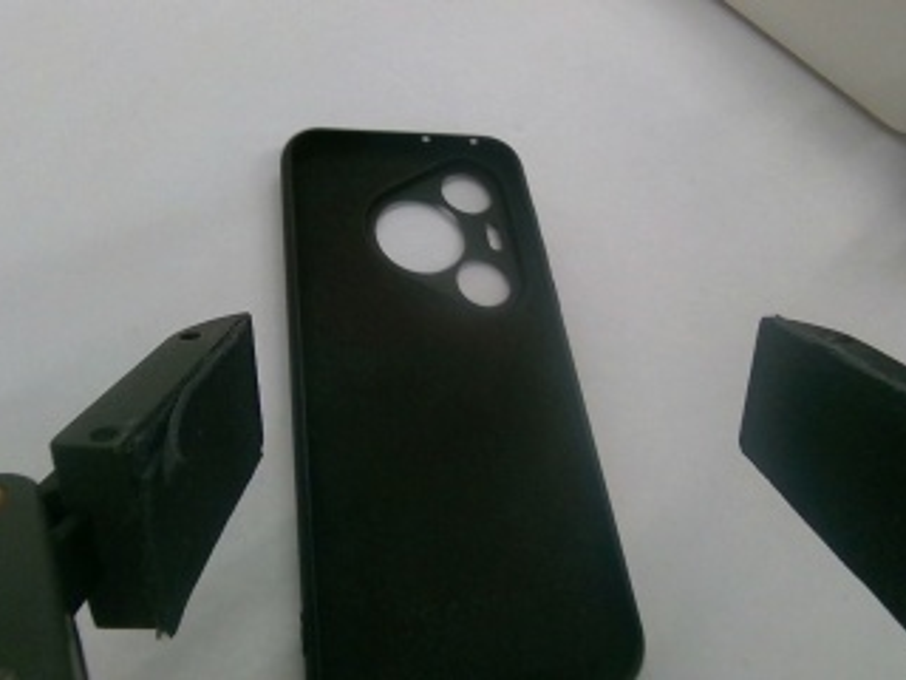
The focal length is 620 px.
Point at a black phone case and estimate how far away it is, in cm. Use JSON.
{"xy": [465, 585], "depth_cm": 14.8}
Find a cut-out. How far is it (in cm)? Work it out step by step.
Location: (420, 239)
Opposite edges: (377, 236), (460, 236)
Span in pixels = 460 − 377 = 83 px
Actual span ≈ 2.7 cm
Depth = focal length × actual span / span in pixels = 620 × 2.7 / 83 = 20.2 cm
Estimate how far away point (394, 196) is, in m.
0.203
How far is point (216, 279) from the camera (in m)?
0.175
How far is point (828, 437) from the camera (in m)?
0.084
